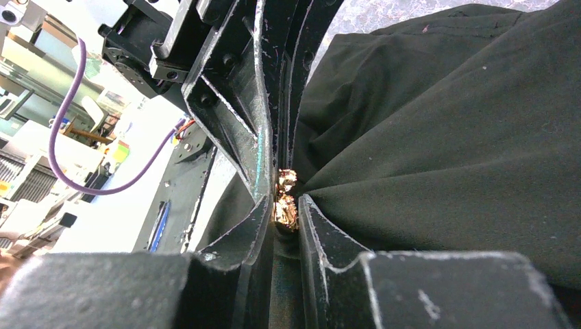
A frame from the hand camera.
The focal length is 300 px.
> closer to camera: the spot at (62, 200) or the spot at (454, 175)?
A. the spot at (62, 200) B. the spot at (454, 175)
B.
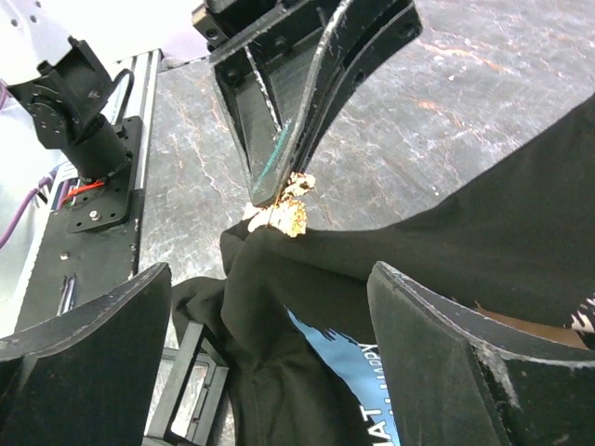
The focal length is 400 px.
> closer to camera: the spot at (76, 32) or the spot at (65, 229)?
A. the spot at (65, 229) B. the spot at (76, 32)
A.
